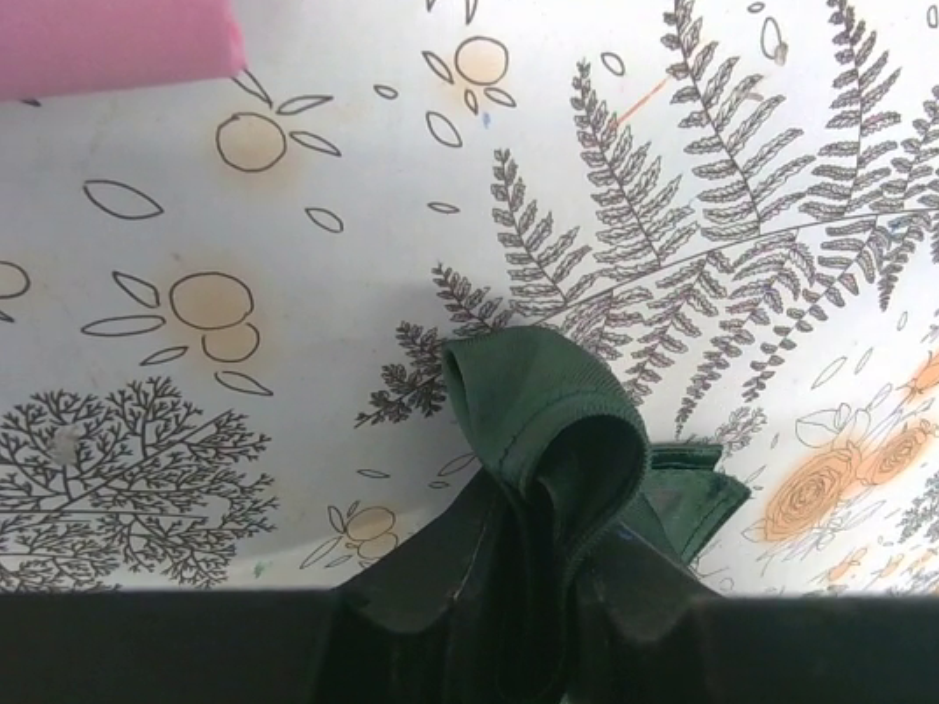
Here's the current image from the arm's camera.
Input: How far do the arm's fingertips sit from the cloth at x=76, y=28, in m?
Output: 0.109
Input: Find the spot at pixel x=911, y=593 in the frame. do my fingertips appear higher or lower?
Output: higher
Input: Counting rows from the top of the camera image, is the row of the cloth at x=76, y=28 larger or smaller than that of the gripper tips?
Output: smaller
